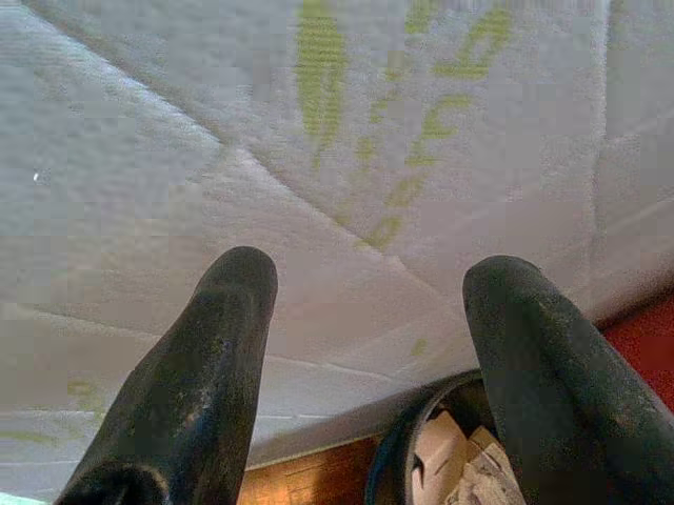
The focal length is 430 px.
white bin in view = Nope
